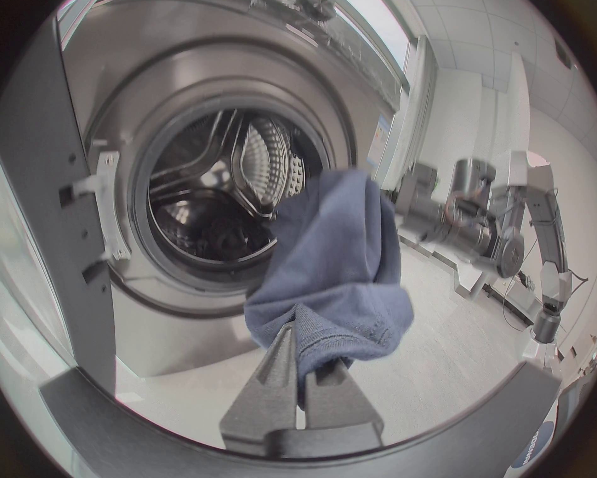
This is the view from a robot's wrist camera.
Query: What depth would a depth sensor at the camera report for the point at (185, 172)? I need it in mm.
Result: 359
Query: What depth would a depth sensor at the camera report for the point at (253, 156)? I need it in mm.
Result: 468
Query: What depth would a depth sensor at the camera report for the point at (417, 132)? I need it in mm.
Result: 1469
Query: What depth would a depth sensor at the camera report for the point at (165, 313)? I need it in mm.
Result: 211
